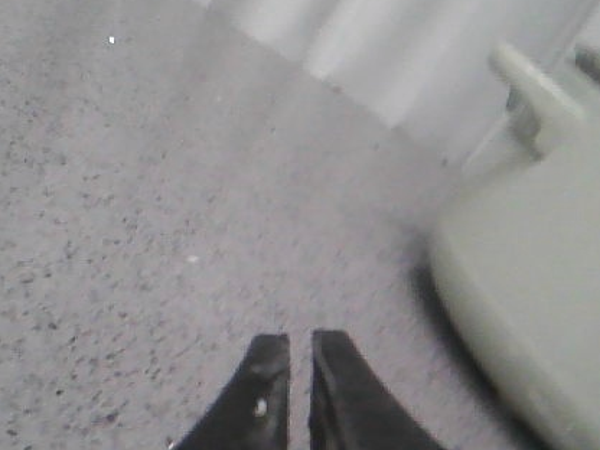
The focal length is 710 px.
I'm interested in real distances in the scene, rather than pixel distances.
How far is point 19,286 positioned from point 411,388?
170mm

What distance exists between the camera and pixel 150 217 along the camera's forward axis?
0.301 m

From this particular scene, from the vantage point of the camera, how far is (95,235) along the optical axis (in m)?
0.269

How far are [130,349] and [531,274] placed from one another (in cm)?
18.1

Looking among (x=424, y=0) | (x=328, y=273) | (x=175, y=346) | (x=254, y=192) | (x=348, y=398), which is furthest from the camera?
(x=424, y=0)

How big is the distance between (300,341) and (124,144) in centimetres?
13.1

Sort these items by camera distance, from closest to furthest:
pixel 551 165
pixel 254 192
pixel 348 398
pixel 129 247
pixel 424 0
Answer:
pixel 348 398, pixel 129 247, pixel 551 165, pixel 254 192, pixel 424 0

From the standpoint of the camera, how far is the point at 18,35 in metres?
0.375

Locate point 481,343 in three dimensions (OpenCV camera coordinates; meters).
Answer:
(0.085, 0.056, 0.336)

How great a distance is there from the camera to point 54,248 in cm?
24.9

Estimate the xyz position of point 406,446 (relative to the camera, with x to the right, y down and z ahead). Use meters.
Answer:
(0.011, 0.024, 0.078)

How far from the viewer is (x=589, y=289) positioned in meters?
0.299

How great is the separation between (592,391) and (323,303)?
0.118 metres

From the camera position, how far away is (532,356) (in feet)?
1.022

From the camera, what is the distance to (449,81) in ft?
2.142

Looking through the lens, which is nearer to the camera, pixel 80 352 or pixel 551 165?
pixel 80 352

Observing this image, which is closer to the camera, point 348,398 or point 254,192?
point 348,398

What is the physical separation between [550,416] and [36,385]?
0.218 m

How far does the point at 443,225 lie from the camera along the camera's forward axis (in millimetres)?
381

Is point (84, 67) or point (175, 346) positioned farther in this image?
point (84, 67)

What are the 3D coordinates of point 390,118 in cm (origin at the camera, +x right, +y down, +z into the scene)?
(8.7, -10.2, 68.1)

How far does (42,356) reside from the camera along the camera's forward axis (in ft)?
0.679

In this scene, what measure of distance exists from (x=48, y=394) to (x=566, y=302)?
212 mm
